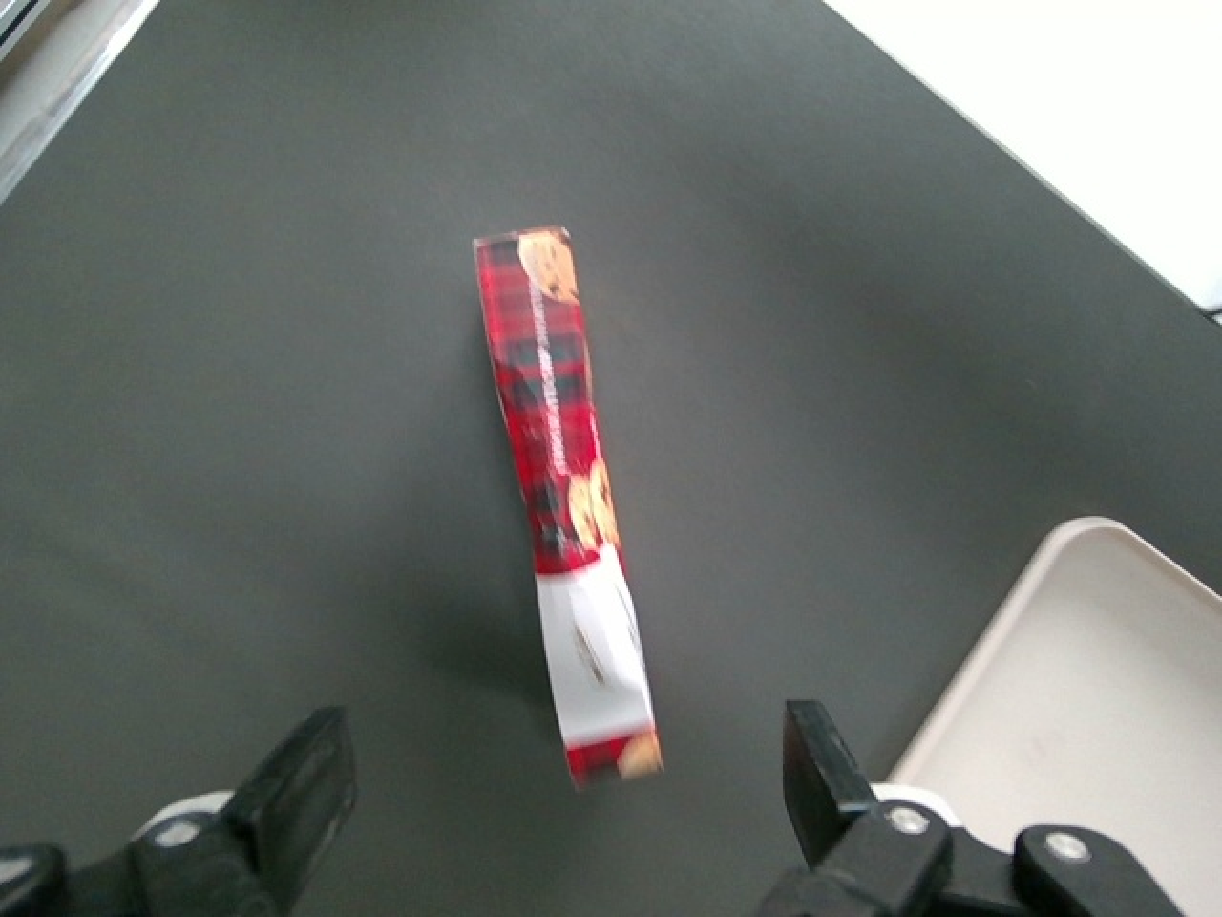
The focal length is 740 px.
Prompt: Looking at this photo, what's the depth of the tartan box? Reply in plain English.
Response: I'd estimate 30.9 cm.

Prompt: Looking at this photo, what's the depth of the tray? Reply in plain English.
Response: I'd estimate 41.6 cm.

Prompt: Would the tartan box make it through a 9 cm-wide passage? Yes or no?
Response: yes

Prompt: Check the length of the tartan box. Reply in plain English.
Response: Probably 23.7 cm.

